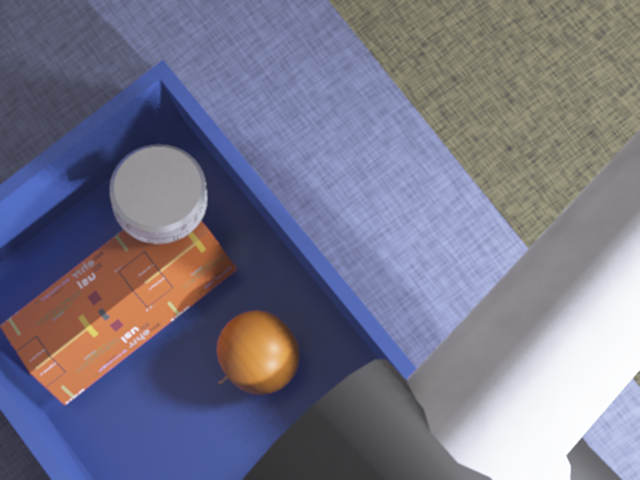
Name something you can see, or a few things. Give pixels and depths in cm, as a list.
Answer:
- can (158, 194): 138.6 cm

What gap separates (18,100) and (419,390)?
2.946 feet

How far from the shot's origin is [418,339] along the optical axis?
1.454m

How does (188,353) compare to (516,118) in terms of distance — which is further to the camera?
(516,118)

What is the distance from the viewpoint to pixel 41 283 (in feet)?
4.924

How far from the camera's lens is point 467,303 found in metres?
1.458

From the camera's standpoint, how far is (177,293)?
143.4 cm

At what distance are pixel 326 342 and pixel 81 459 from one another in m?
0.251

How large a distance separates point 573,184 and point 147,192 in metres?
0.980

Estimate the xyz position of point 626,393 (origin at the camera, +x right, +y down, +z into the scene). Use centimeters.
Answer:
(27.7, 13.9, 142.3)

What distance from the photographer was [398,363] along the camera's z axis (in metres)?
1.329

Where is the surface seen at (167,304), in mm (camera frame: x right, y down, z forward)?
(-139, 59, 1436)

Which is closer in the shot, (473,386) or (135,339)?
(473,386)

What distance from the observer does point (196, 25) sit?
5.096 ft

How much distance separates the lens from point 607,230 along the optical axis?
779mm

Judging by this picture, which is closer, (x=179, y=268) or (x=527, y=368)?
(x=527, y=368)

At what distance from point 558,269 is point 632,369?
6.4 cm

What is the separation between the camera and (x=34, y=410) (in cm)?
142.3
